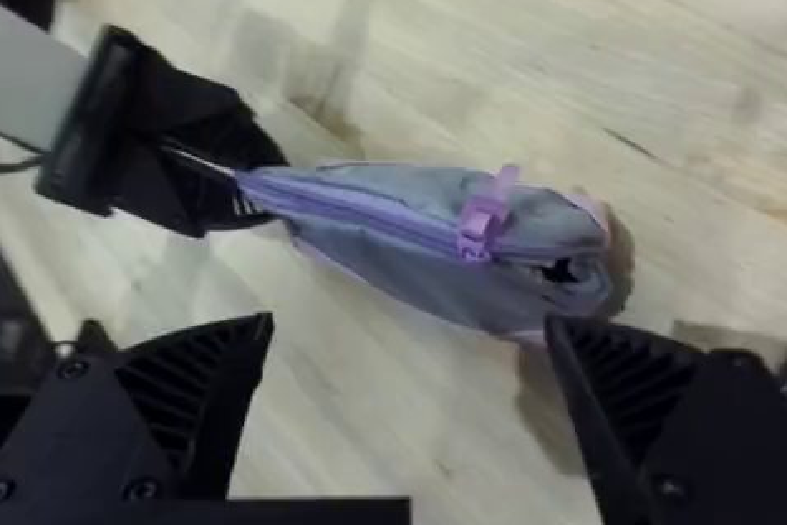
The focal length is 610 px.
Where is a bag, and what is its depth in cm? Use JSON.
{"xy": [479, 247], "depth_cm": 23.8}
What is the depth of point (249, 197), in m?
0.337
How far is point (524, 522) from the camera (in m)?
0.330
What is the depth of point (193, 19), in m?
0.548
